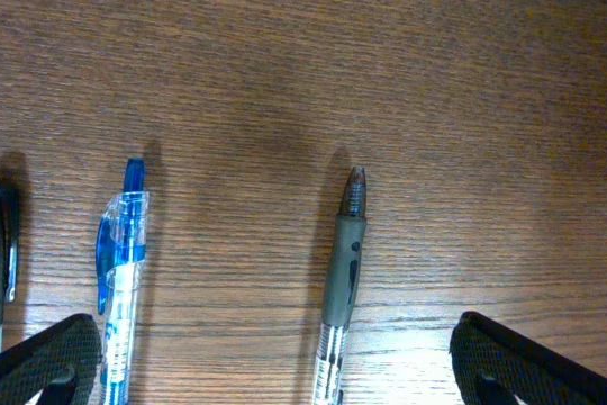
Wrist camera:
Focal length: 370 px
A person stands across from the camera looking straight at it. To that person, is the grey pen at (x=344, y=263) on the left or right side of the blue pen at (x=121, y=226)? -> Left
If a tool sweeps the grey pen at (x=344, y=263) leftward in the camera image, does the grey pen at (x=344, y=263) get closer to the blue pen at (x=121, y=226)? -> Yes
